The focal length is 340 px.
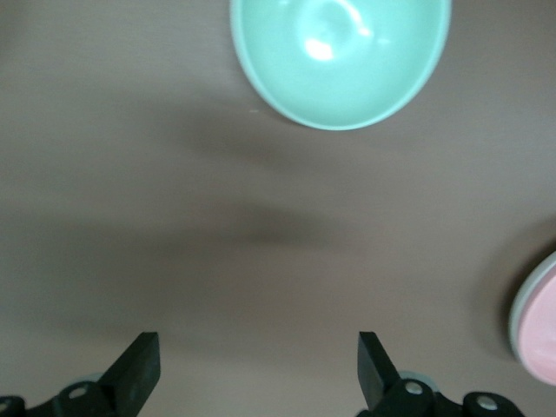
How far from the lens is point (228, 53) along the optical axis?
263mm

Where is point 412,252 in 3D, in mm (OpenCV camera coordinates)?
(132, 40, 338)

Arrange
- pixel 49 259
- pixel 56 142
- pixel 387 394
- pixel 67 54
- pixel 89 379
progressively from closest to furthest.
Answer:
1. pixel 387 394
2. pixel 67 54
3. pixel 56 142
4. pixel 49 259
5. pixel 89 379

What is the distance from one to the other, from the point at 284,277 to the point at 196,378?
0.525ft

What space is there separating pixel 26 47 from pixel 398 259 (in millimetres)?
365

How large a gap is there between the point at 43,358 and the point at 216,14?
0.375 m

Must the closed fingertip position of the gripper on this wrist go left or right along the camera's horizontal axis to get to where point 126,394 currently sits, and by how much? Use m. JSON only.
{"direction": "left", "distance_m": 0.045}

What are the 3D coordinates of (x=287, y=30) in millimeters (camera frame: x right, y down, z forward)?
(5, -137, 253)

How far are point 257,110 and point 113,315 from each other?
0.812ft

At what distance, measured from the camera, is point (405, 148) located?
0.985 feet

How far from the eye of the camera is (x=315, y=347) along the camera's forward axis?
1.220ft

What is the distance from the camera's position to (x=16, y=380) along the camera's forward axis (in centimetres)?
35.7

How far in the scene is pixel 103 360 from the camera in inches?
14.01

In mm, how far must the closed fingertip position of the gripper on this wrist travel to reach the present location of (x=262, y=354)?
227

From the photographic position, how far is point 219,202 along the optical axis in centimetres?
30.4

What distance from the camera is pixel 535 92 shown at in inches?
11.43

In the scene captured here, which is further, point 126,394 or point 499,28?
point 499,28

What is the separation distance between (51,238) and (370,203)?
0.966 feet

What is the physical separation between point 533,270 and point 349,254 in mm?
190

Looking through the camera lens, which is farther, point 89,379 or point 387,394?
point 89,379

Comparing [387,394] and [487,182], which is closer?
[387,394]

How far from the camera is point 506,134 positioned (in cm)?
30.1

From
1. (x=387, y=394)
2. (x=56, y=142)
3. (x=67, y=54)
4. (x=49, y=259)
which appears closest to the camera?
(x=387, y=394)

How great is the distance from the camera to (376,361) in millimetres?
122

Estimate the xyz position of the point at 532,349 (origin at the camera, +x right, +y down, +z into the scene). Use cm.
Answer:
(27.8, 15.2, 36.9)

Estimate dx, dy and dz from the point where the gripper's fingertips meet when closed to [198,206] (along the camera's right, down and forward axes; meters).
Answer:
(-0.064, -0.068, 0.140)

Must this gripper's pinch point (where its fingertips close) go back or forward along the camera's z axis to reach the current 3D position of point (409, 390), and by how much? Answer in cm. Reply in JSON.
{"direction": "back", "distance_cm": 6.2}
